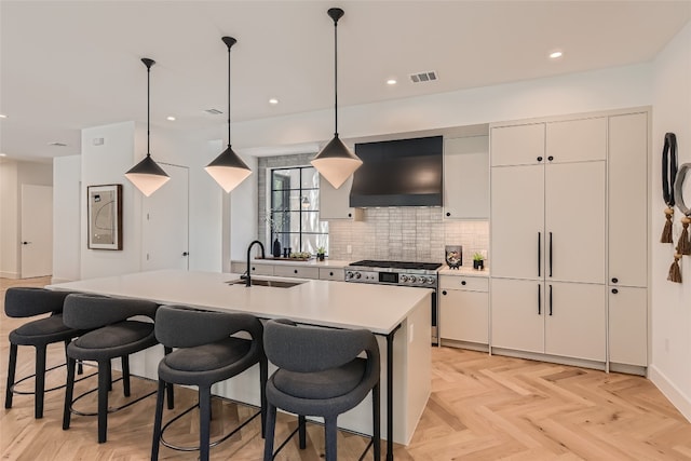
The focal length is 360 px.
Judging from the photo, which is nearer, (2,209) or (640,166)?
(640,166)

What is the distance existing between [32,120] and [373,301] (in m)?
5.84

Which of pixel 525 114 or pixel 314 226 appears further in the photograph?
pixel 314 226

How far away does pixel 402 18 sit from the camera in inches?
101

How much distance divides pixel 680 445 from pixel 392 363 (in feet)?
6.45

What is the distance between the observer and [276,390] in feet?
5.94

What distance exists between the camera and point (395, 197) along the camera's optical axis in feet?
14.5

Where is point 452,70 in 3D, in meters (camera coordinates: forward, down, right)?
(3.43, -1.51, 1.02)

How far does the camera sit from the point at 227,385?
2857 millimetres

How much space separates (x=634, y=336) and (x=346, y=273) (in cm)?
290

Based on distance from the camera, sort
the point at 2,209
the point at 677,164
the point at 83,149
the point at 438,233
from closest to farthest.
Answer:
the point at 677,164, the point at 438,233, the point at 83,149, the point at 2,209

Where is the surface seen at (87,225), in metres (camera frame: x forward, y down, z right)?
(5.58, -0.08, -3.97)

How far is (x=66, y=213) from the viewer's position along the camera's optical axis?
7.77 metres

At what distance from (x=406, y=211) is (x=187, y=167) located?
12.2 ft

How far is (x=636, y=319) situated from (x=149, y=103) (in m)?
5.59

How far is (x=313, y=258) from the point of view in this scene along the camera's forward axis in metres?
5.54

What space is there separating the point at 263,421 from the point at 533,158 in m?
3.37

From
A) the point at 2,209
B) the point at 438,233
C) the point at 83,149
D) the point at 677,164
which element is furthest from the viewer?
the point at 2,209

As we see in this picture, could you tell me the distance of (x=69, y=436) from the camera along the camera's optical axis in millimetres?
2363

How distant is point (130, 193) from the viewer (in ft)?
17.2

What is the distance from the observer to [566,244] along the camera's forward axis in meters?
3.52

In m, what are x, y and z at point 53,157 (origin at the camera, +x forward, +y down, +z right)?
(7.89, -1.60, -6.36)

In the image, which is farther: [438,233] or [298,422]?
[438,233]
